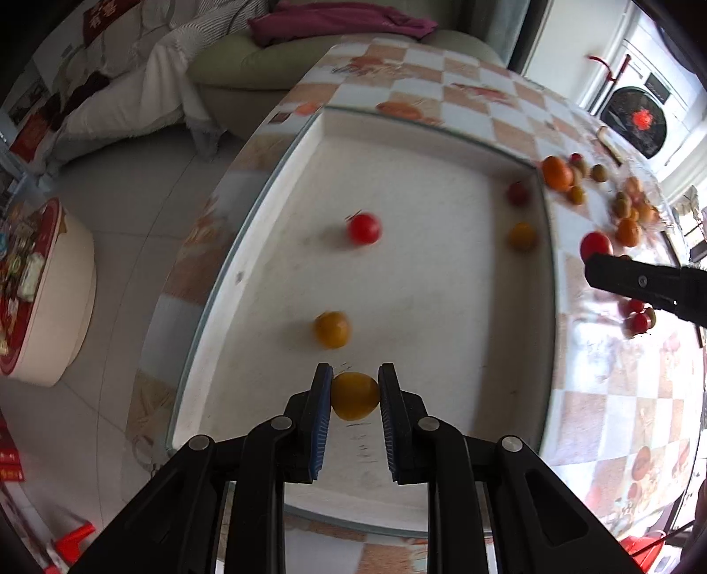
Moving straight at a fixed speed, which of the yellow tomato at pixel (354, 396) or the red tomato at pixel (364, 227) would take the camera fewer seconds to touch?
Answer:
The yellow tomato
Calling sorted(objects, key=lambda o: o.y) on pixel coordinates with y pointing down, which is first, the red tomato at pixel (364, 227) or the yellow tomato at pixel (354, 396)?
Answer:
The red tomato
